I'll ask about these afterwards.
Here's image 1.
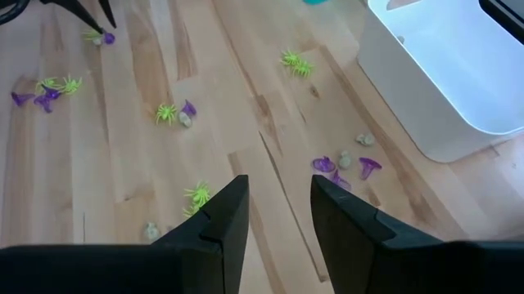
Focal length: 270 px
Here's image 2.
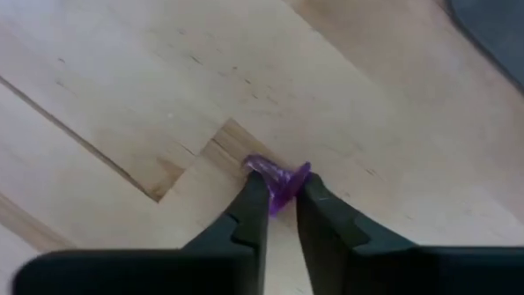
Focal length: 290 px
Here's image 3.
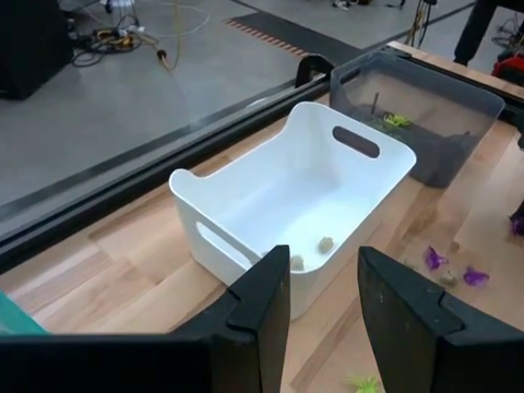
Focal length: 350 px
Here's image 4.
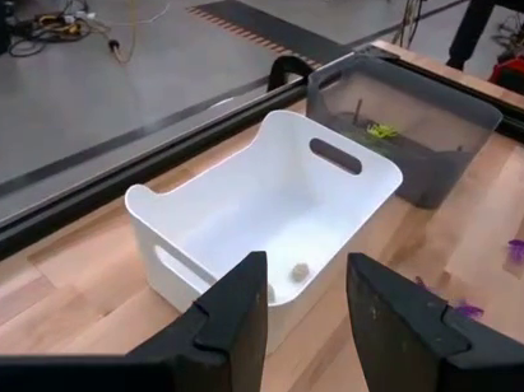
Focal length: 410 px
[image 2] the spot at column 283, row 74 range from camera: 10.2 cm
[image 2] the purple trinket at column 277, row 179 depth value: 10.6 cm
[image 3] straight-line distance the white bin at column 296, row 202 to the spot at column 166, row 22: 317.7 cm
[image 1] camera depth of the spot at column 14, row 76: 37.8 cm
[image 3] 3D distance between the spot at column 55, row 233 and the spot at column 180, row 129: 167.7 cm
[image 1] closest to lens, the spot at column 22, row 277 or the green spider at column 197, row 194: The spot at column 22, row 277
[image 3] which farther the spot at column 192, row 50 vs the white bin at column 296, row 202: The spot at column 192, row 50
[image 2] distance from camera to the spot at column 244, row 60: 10.0 cm
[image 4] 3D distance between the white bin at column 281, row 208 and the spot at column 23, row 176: 152.2 cm
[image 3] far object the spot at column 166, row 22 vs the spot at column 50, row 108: The spot at column 166, row 22
